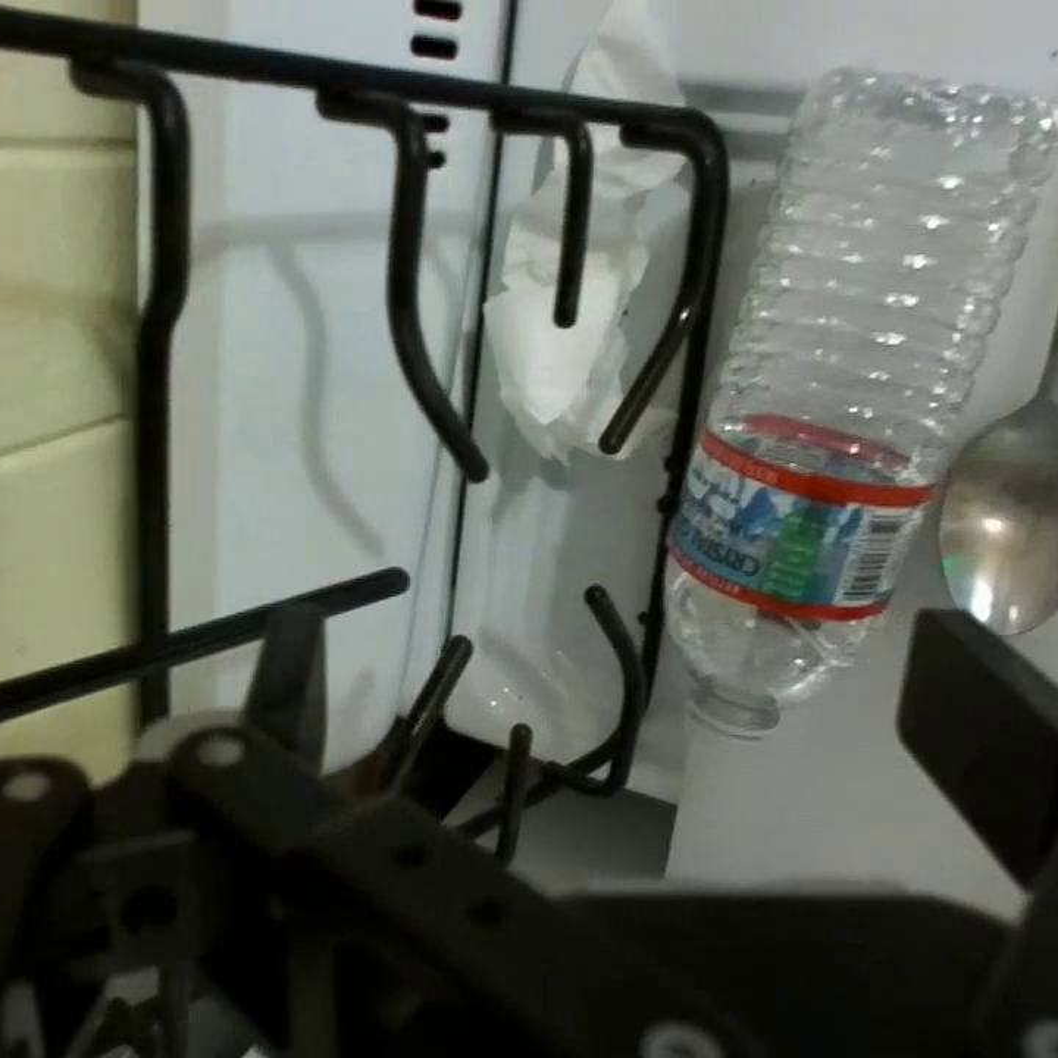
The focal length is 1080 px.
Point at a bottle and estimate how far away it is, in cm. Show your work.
Pixel: (919, 156)
Endpoints: (743, 735), (941, 82)
Size in the image = √((941 − 743)² + (735 − 82)²) = 682 px
True size ≈ 19.0 cm
Distance = focal length × true size ÷ size in the image = 1080 × 19.0 ÷ 682 = 30.1 cm
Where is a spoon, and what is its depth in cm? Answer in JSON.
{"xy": [1023, 490], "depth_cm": 30.4}
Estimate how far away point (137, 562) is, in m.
0.356
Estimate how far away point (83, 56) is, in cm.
19.1
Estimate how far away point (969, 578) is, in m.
0.309
